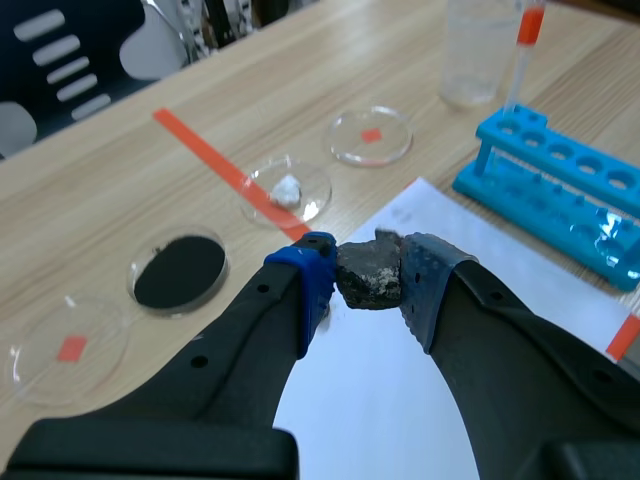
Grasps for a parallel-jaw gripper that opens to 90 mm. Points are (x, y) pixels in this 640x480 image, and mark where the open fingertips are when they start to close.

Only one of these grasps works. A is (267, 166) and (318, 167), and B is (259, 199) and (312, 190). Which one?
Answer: B

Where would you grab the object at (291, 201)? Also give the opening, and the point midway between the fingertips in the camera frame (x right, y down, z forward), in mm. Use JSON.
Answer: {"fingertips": [[259, 200], [311, 188]], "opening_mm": 51, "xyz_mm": [-36, -51, 380]}

